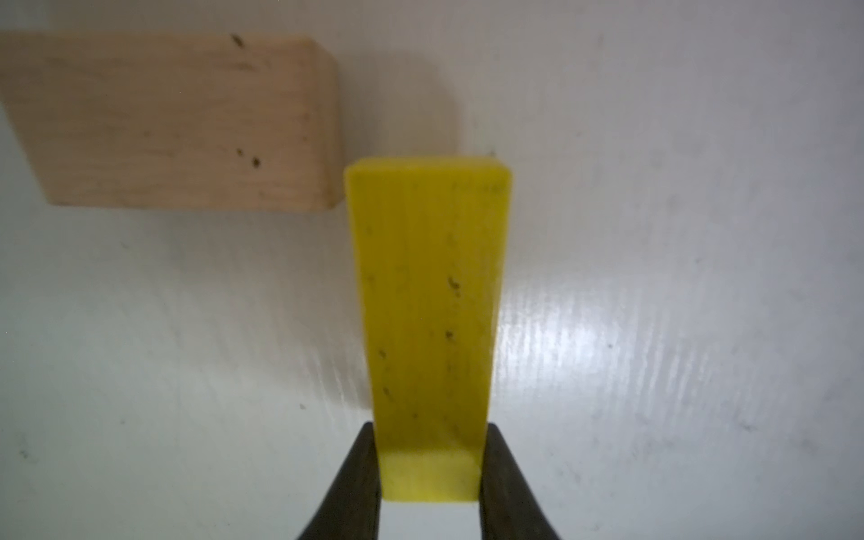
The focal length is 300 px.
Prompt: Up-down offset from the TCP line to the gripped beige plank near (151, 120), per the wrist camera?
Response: Approximately 8.6 centimetres up.

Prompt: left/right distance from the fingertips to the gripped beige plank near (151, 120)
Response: Approximately 5.5 centimetres left.

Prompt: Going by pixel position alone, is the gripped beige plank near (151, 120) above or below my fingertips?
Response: In the image, the gripped beige plank near (151, 120) is above the fingertips.

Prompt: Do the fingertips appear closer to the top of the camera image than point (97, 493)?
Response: Yes.

